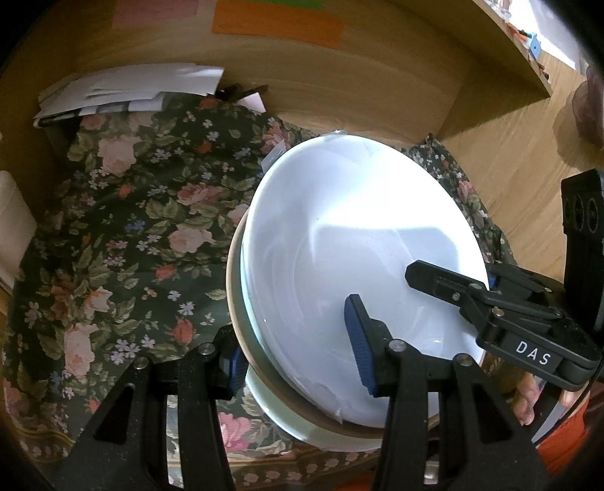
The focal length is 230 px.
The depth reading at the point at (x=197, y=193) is 26.8 cm.
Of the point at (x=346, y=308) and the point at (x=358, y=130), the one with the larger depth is the point at (x=358, y=130).
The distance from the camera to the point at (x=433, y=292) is 12.2 cm.
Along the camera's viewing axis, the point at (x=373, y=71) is 32.7 cm out.
